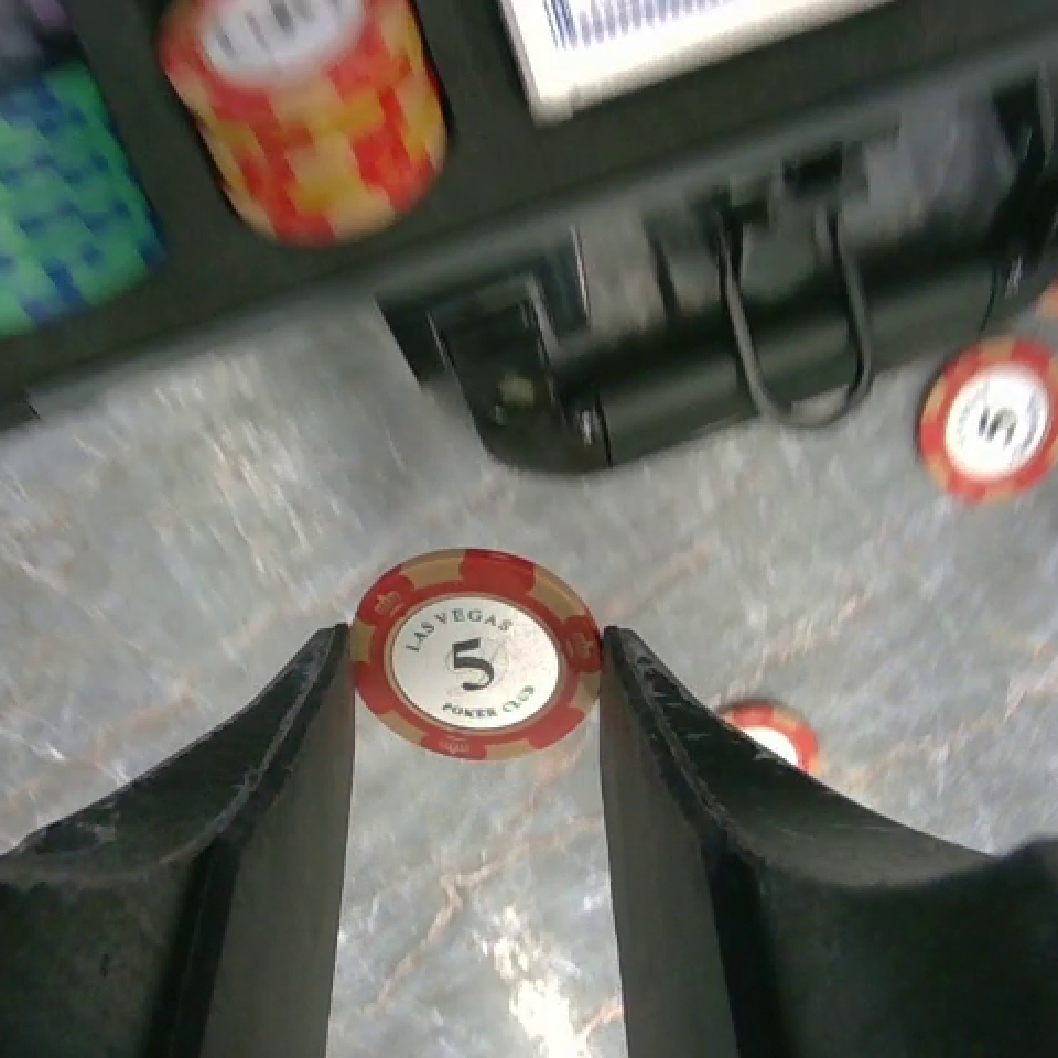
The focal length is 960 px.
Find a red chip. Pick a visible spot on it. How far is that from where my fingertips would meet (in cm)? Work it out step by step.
Where the fingertips would meet: at (480, 652), depth ≈ 14.9 cm
Red chip: at (1001, 402), depth ≈ 23.0 cm
Forward = object depth - fingertip depth = 23.0 - 14.9 = 8.1 cm
Right of the fingertips ≈ 12.5 cm
Down from the fingertips ≈ -5.0 cm
Distance = √(forward² + right² + down²) = √(8.1² + 12.5² + (-5.0)²) = 15.7 cm
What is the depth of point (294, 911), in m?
0.086
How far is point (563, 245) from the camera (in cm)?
16.4
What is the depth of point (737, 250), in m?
0.190
